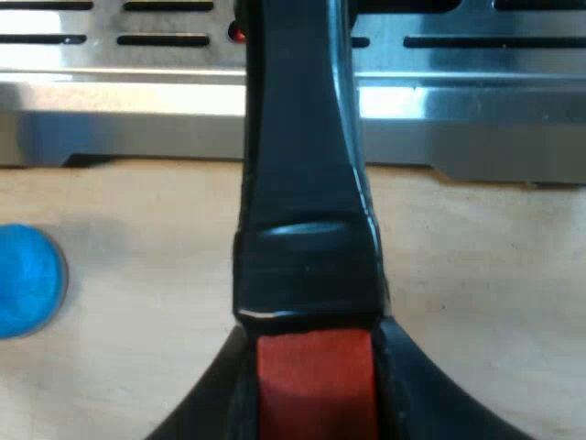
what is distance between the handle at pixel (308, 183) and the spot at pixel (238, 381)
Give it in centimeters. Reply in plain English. distance from the handle at pixel (308, 183) to the spot at pixel (238, 381) is roughly 3.4 cm
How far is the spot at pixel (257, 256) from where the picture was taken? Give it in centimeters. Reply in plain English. In camera coordinates, the spot at pixel (257, 256) has a depth of 9.2 cm.
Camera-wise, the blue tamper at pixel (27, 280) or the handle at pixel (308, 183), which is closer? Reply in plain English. The blue tamper at pixel (27, 280) and the handle at pixel (308, 183) differ in depth, and the closer of them is the handle.
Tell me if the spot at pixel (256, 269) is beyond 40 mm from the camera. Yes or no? Yes
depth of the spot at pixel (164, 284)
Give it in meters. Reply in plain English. Seen from the camera, the spot at pixel (164, 284) lies at a depth of 0.248 m.
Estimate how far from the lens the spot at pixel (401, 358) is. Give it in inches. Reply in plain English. Measured from the camera, the spot at pixel (401, 358) is 3.5 in away.
